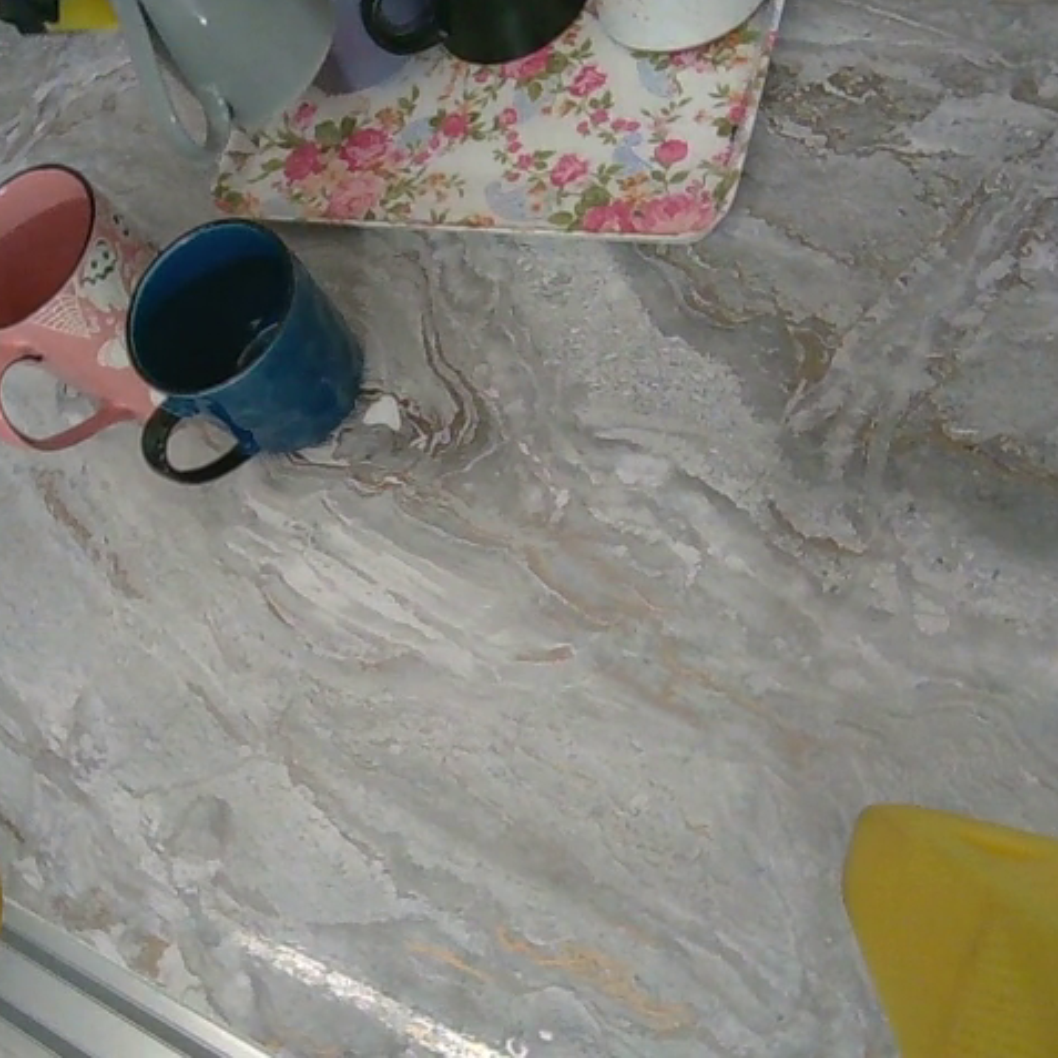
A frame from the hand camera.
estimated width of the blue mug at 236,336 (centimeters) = 9.5
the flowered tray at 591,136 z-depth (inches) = 17.3
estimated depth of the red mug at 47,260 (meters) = 0.448
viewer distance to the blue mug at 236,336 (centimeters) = 46.2
